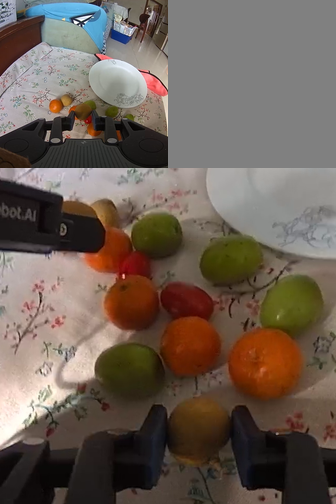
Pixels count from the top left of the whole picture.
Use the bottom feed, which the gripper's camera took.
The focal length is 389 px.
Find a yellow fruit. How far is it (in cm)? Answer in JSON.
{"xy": [198, 428], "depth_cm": 12.8}
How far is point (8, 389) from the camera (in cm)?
22.2
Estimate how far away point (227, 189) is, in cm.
27.2
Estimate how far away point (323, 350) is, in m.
0.191
